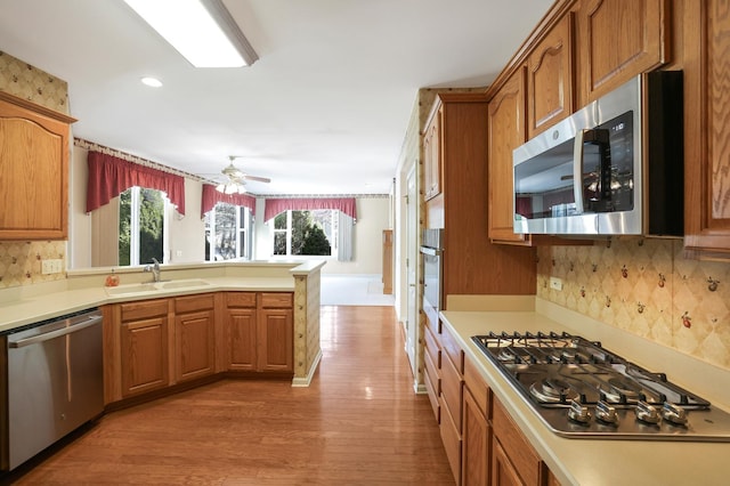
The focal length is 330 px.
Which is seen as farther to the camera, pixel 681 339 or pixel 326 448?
pixel 326 448

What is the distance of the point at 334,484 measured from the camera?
181 cm

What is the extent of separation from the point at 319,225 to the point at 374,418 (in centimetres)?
773

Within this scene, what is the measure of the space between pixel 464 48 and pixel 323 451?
276 centimetres

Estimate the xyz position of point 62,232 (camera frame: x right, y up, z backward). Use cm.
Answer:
(-215, 8, -231)

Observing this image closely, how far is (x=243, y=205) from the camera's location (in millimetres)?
8719

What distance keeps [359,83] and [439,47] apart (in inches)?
28.1

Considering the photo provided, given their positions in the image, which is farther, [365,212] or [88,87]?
[365,212]

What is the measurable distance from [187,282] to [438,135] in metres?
2.76

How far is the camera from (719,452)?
752 mm

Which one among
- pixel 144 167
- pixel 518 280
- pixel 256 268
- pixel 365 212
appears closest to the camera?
pixel 518 280

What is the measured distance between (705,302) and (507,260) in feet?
3.49

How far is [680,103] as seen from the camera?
0.79 m

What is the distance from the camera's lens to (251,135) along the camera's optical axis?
12.9 feet

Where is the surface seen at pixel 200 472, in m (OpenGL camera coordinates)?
(-0.96, -1.34, -1.89)

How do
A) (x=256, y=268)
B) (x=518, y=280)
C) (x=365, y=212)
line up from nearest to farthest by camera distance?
(x=518, y=280) < (x=256, y=268) < (x=365, y=212)

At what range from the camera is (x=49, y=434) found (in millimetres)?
1994

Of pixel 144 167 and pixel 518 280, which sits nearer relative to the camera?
pixel 518 280

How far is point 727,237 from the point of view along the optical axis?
0.67 m

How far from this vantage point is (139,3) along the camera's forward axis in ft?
5.15

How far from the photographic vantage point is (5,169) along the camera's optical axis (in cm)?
201

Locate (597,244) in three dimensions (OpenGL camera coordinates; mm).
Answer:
(1103, -8, -1548)

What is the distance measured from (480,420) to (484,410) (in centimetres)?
8
